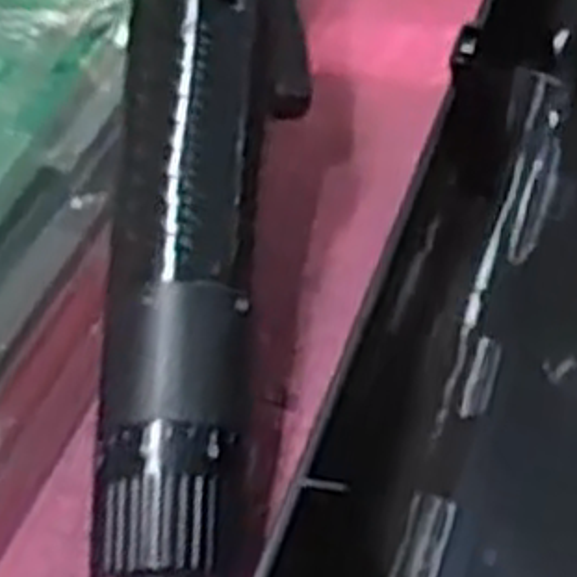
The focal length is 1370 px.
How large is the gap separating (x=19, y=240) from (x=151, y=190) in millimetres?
43

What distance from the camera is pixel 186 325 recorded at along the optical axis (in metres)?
0.304

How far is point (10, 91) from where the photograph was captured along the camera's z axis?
1.268ft

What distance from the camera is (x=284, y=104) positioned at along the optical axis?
34.6 cm

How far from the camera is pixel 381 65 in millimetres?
420

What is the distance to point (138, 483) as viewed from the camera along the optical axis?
291mm

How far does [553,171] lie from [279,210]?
0.076m

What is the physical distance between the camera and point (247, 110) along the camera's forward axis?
12.74 inches

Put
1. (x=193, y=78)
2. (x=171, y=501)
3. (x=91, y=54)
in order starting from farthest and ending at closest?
(x=91, y=54), (x=193, y=78), (x=171, y=501)

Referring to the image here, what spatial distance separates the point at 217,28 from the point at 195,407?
0.093 meters

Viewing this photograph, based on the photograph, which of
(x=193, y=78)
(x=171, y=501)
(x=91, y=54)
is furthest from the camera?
(x=91, y=54)

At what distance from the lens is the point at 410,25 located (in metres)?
0.429

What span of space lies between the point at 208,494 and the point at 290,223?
10.5 cm

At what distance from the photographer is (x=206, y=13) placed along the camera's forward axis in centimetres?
33.0

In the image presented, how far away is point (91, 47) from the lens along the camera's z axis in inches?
15.45

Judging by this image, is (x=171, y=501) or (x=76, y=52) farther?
(x=76, y=52)

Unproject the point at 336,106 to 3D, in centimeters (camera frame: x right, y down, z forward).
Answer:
(1.4, -5.5, 40.9)

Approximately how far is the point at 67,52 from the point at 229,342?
12.6 centimetres

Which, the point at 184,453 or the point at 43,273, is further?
the point at 43,273

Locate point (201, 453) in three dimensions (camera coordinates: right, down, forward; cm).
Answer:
(-1.8, 3.4, 29.4)

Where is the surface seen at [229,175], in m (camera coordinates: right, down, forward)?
(-0.014, -0.026, 0.319)

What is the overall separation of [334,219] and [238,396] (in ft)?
0.294
